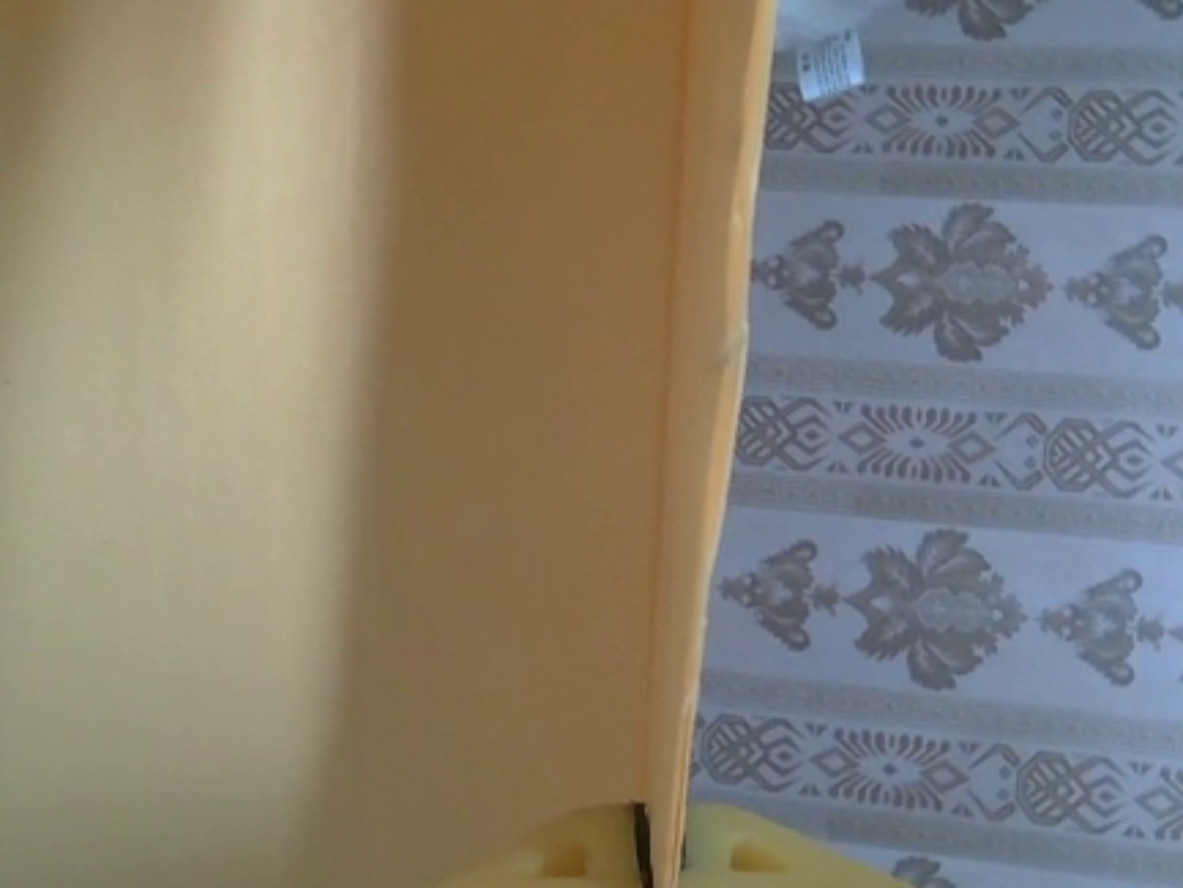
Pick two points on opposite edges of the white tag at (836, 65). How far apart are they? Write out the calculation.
True size: about 2.6 cm
Edge pixels: (798, 79), (863, 57)
Size in the image = sqrt((863 - 798)^2 + (79 - 57)^2) = 69 px
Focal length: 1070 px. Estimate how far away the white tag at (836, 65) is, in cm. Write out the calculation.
Distance from the camera = focal length * true size / size in the image = 1070 * 2.6 / 69 = 40.3 cm
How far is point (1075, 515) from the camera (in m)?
0.451
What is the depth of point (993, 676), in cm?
45.4
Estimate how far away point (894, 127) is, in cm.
46.9
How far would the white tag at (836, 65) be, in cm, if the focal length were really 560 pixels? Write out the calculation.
Distance from the camera = focal length * true size / size in the image = 560 * 2.6 / 69 = 21.1 cm
